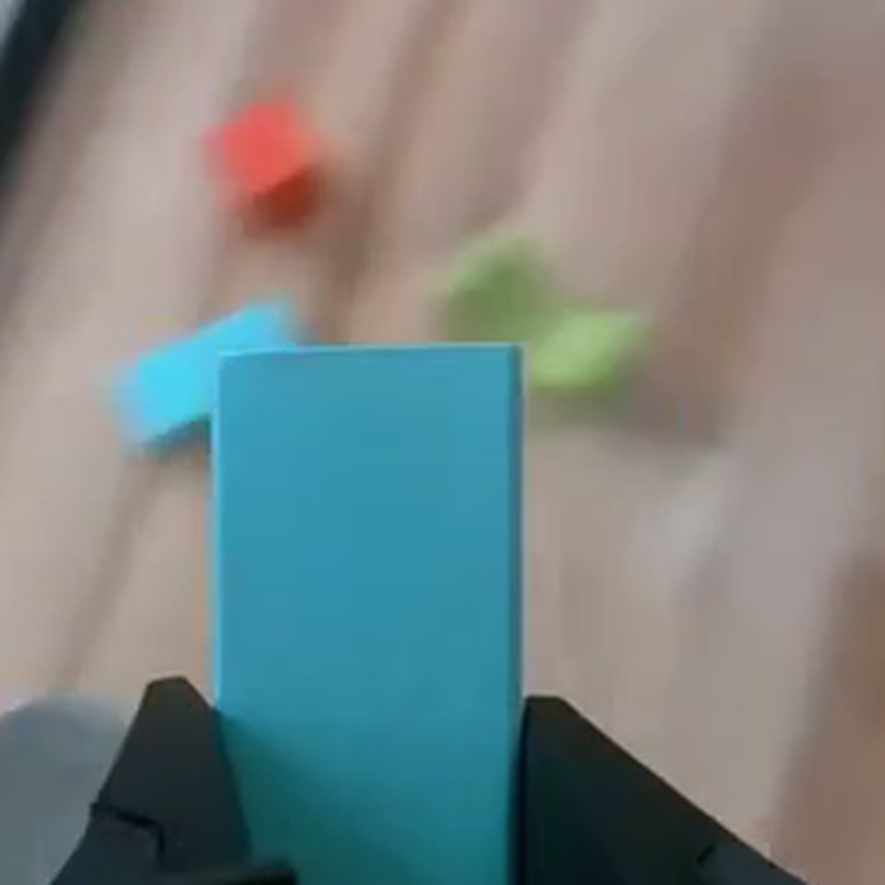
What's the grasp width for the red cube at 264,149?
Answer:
3 centimeters
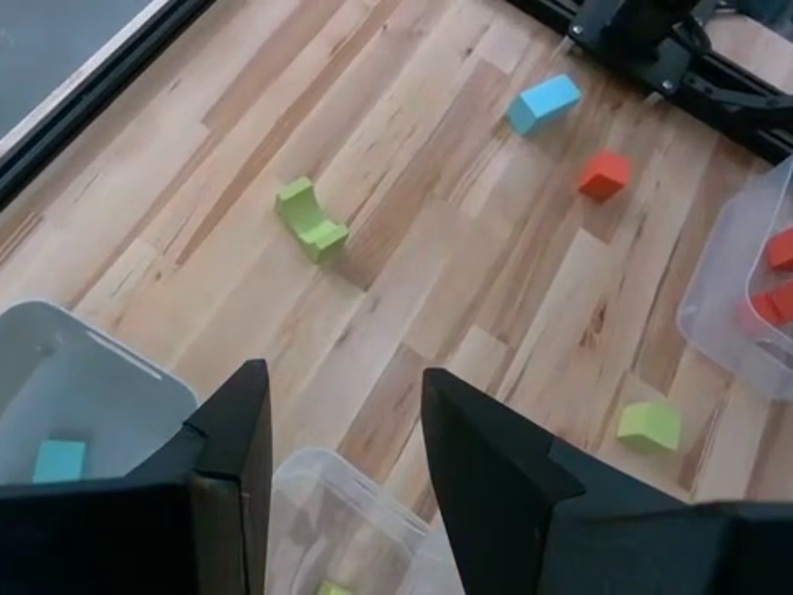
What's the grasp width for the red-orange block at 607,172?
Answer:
4 centimeters
